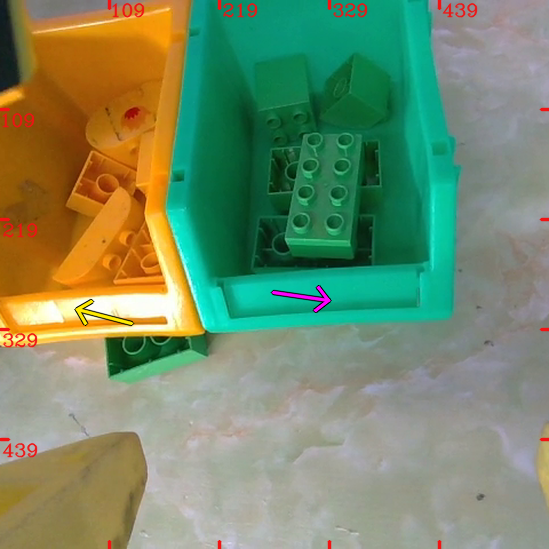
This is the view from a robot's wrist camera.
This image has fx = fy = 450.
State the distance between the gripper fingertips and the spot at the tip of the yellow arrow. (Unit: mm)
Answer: 180 mm
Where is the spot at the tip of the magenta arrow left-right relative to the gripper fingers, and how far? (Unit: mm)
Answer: left: 3 mm
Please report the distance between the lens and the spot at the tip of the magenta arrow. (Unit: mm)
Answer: 203 mm
